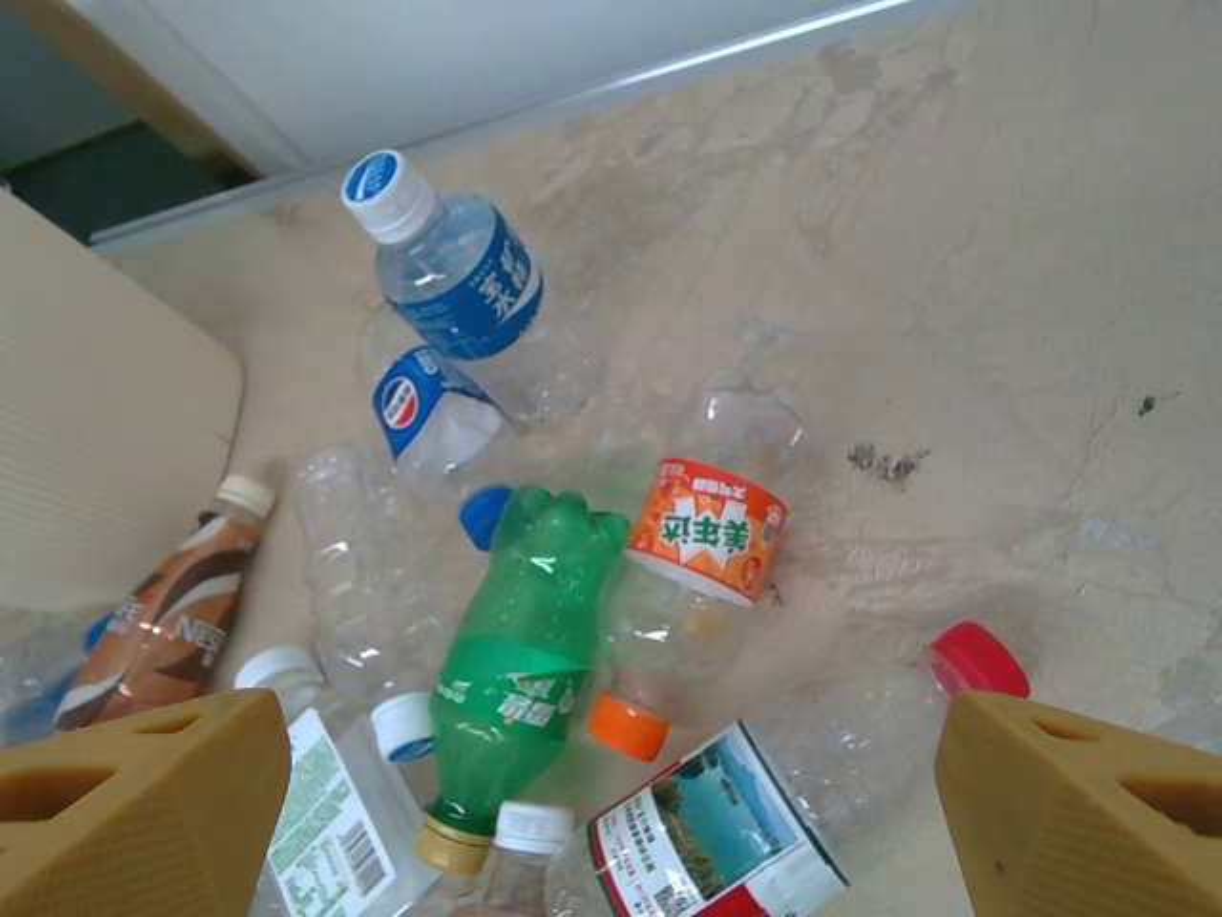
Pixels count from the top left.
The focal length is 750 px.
To grasp the green bottle near 516,669, what opening width is needed? Measure in centimetres. Digits only.
5.8
What's your best estimate of how long the green bottle near 516,669 is? Measure in centimetres. Digits only.
15.4
How far does the camera sit from the green bottle near 516,669? Measure in centimetres. Digits only.
30.2
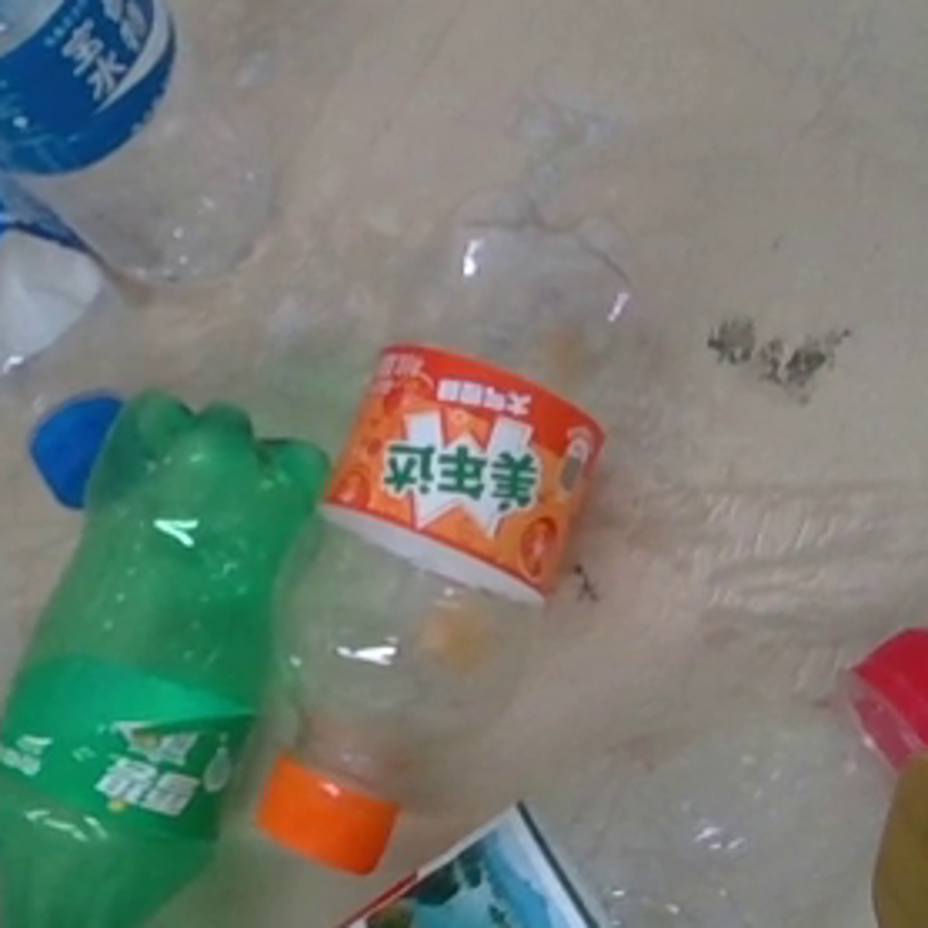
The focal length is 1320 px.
To grasp the orange-labelled bottle near 458,499, what opening width is needed? Measure in centimetres. Digits only.
5.4
What's your best estimate of how long the orange-labelled bottle near 458,499 is? Measure in centimetres. Digits only.
15.5
How far does the camera sit from the orange-labelled bottle near 458,499? Measure in centimetres. Digits only.
28.6
